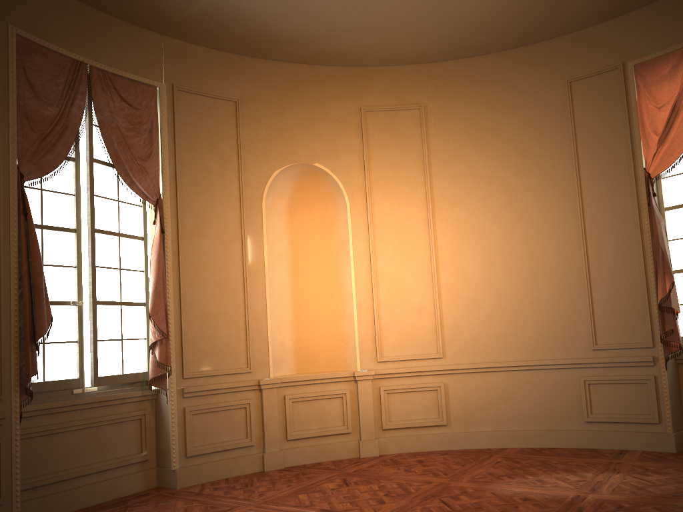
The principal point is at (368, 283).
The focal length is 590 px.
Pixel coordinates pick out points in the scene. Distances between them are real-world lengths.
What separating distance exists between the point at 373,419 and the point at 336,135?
3.10 m

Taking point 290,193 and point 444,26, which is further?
point 290,193

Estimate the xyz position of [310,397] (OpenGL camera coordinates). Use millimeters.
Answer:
(-601, -1178, -6092)

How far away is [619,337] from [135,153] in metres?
4.90

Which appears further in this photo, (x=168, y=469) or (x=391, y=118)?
(x=391, y=118)

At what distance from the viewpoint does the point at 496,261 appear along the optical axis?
20.8ft

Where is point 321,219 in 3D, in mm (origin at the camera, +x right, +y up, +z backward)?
(-536, 733, -6740)

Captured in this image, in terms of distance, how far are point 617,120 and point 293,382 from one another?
13.7 ft

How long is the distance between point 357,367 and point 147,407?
6.91 ft

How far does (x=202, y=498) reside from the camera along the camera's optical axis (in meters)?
4.89

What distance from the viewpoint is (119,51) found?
5.34 m

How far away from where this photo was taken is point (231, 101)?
608cm

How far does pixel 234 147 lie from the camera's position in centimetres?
604

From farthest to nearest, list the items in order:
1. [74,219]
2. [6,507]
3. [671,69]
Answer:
[671,69] → [74,219] → [6,507]

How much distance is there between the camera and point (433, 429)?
20.7ft

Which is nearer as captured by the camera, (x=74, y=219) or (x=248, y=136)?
(x=74, y=219)

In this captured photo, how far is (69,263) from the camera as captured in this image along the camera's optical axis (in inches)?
196

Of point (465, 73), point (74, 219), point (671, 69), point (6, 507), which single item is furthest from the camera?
point (465, 73)

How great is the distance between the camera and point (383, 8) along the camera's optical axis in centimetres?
549

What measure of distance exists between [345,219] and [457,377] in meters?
2.10

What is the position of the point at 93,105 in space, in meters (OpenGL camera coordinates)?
(-2.37, 1.53, -5.11)

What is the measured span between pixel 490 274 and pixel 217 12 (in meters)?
3.71

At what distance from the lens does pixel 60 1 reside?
4914 millimetres
